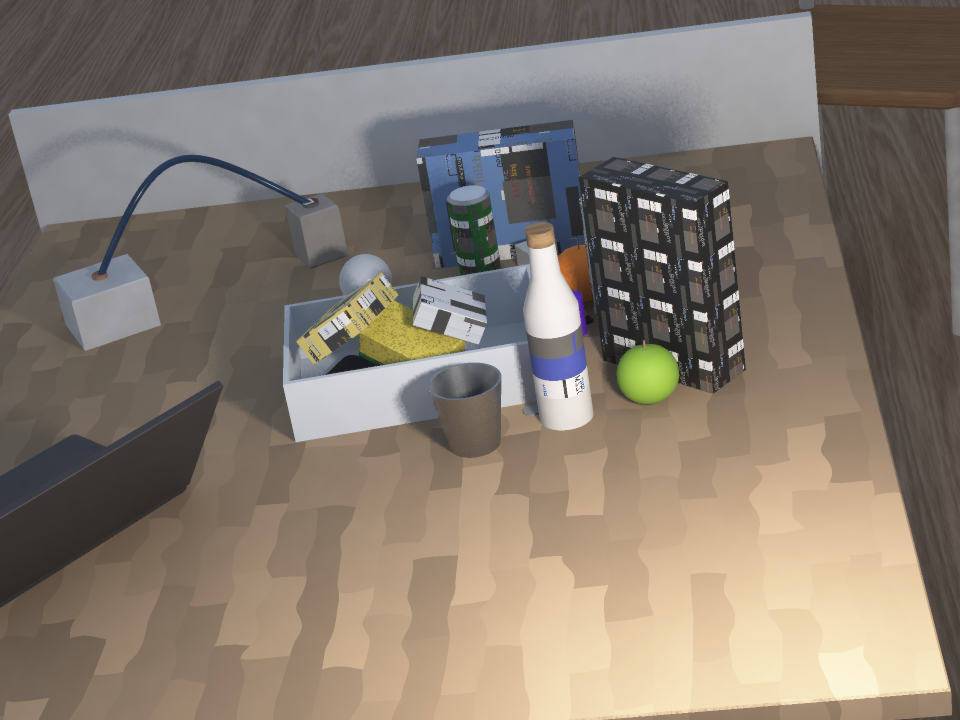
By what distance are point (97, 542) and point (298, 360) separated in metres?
0.38

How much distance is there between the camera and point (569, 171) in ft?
8.10

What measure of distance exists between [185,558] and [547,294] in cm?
46.9

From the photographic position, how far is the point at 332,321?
2.18 m

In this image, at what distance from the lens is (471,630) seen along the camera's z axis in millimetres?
1834

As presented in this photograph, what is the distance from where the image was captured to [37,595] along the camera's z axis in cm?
199.8

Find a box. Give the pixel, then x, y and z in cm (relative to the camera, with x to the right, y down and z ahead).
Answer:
[665,267], at (20.1, -10.0, 211.4)

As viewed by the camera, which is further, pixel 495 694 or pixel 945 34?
pixel 945 34

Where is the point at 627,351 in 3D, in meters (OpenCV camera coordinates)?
(0.163, -0.009, 2.145)

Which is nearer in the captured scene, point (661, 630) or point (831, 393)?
point (661, 630)

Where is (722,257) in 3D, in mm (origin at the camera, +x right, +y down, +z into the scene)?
(262, -111, 2103)

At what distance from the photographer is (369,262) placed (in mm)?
2437

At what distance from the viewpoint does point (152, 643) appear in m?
1.89

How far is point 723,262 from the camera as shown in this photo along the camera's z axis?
2.11 meters

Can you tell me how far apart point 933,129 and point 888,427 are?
124.6cm

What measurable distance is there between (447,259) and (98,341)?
0.46 m

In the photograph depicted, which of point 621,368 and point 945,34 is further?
point 945,34

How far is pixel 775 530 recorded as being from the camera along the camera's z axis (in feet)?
6.25
